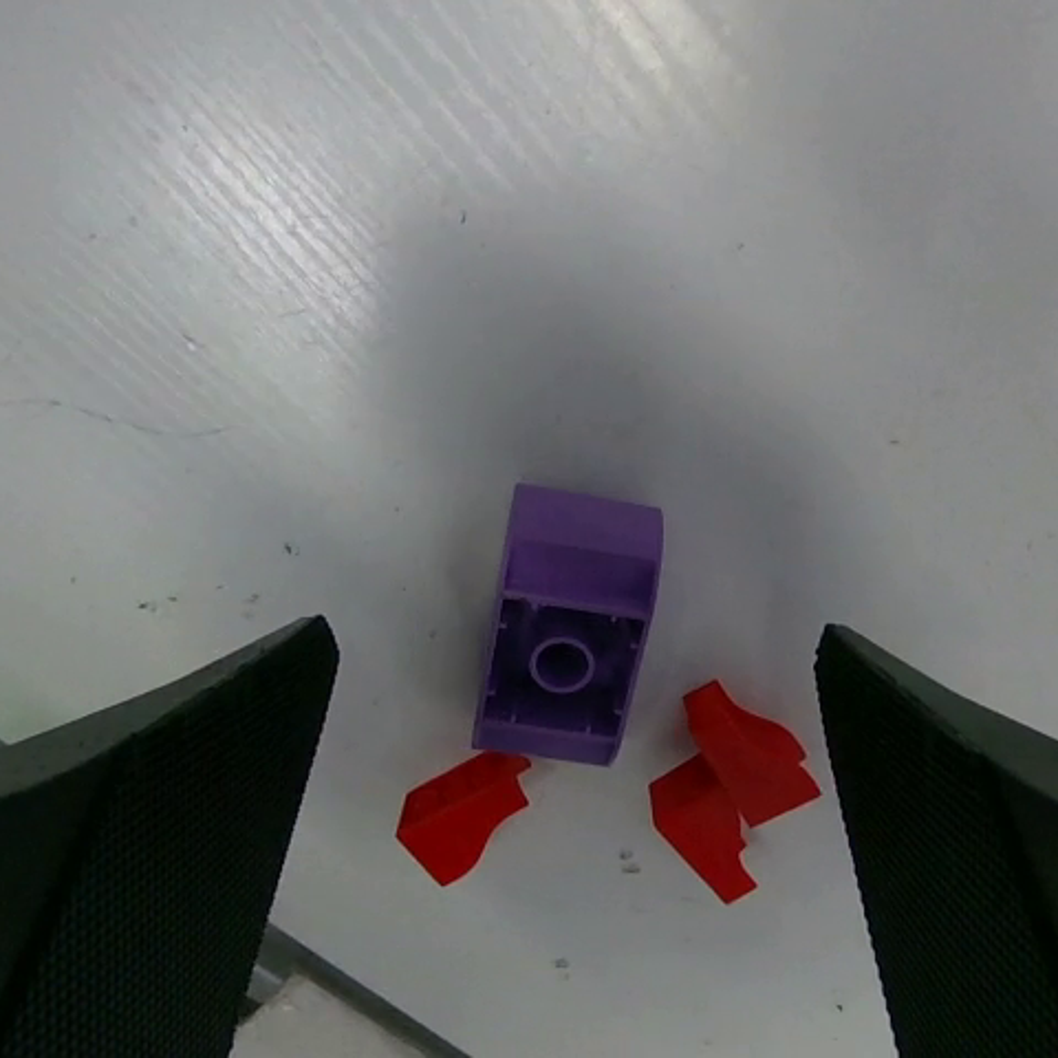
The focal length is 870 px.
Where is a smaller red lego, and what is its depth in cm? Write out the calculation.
Position in the image: (693, 814)
Opposite edges: (668, 772), (742, 894)
Span in the image = √((742 − 668)² + (894 − 772)²) = 143 px
True span ≈ 3.5 cm
Distance from the camera = focal length × true span ÷ span in the image = 870 × 3.5 ÷ 143 = 21.3 cm
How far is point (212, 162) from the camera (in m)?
0.16
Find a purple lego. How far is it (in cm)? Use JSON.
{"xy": [580, 560], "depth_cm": 17.1}
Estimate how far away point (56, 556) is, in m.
0.19
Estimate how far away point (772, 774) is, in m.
0.20
